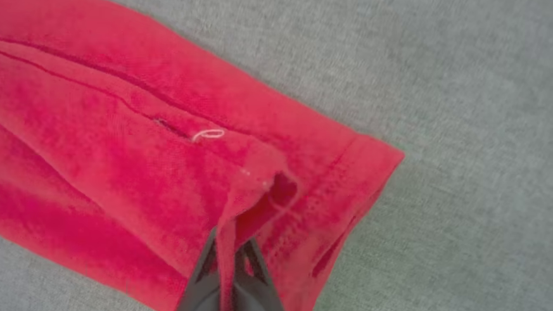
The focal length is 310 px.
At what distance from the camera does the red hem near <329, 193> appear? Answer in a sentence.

Relative to the camera, the red hem near <329, 193> sits at a depth of 13.2 centimeters.

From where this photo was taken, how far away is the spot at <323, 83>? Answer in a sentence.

Measured from the camera, the spot at <323, 83> is 14.4 centimeters away.

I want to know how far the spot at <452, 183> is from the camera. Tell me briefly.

The scene depth at the spot at <452, 183> is 14.1 centimeters.

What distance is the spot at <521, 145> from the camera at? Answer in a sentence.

The spot at <521, 145> appears at a camera distance of 14.2 centimeters.

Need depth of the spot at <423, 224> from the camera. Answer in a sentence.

Looking through the camera, the spot at <423, 224> is about 14.0 centimeters away.

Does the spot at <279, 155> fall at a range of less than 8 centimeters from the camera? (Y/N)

N

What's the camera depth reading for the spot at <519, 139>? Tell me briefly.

The depth of the spot at <519, 139> is 14.3 centimeters.

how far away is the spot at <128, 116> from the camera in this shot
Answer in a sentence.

In this image, the depth of the spot at <128, 116> is roughly 13.3 centimeters.

